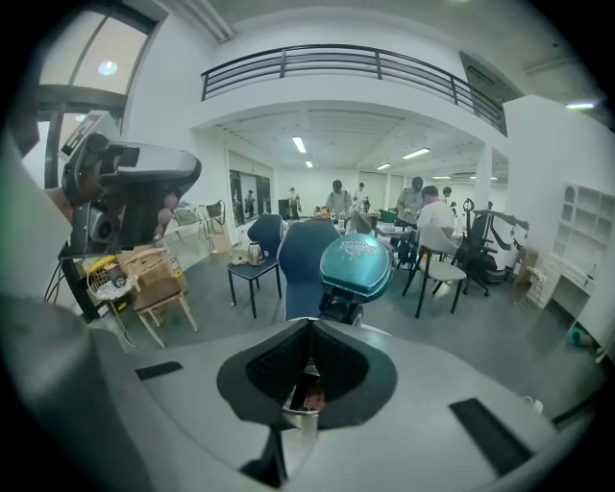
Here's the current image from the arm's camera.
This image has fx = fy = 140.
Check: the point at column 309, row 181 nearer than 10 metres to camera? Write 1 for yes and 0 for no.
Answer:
1
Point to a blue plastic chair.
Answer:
column 299, row 270
